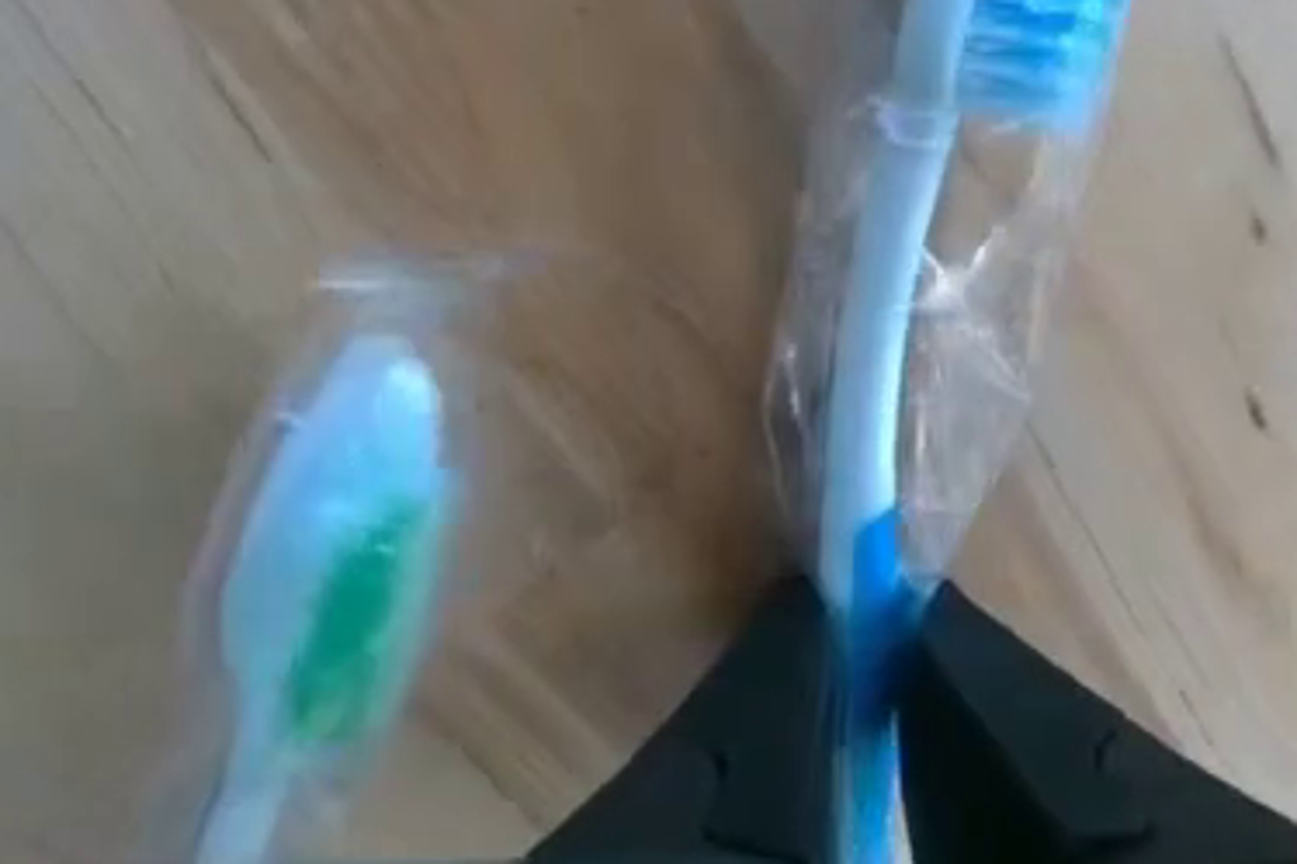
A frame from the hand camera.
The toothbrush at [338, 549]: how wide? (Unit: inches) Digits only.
0.6

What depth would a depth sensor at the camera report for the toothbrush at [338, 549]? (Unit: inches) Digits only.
3.5

